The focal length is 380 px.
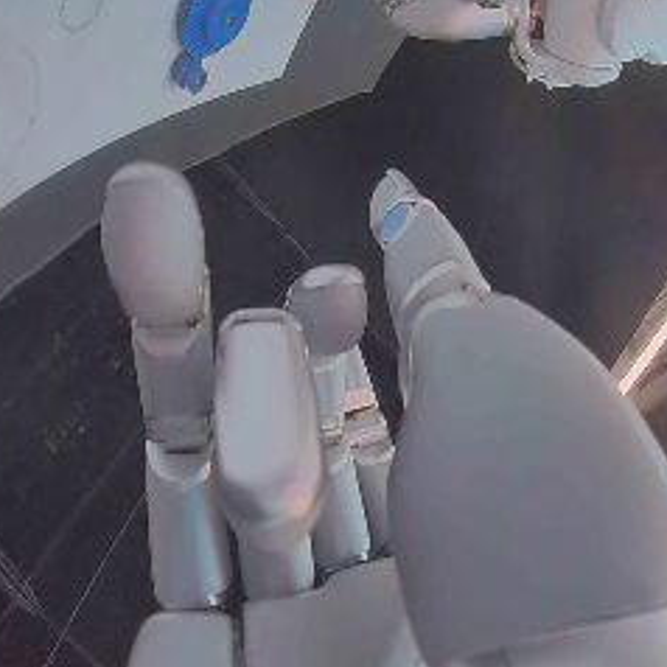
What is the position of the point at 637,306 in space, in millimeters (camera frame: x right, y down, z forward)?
(962, -70, 943)

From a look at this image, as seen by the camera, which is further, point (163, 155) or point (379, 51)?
point (379, 51)

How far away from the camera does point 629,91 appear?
2.339ft

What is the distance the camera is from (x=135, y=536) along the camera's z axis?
643mm

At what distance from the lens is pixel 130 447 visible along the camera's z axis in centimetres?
68.2

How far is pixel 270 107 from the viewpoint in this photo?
435 millimetres

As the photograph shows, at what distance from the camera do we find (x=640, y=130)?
74.6 cm

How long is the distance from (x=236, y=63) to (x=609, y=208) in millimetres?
1025

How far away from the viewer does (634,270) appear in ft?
2.966

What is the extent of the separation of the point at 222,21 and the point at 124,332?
0.637 metres

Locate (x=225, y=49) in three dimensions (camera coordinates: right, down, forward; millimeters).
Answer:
(-97, -181, 278)

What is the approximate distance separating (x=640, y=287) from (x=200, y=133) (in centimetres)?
123.0

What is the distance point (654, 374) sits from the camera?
2.225 meters

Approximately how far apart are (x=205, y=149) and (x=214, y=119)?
36 millimetres

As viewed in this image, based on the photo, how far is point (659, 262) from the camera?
0.874 meters

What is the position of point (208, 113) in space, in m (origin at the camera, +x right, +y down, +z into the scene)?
(-0.122, -0.159, 0.328)

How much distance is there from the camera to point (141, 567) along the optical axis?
24.86 inches

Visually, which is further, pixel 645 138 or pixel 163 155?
pixel 645 138

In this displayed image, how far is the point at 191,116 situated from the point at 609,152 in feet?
3.350

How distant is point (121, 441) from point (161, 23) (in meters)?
0.637
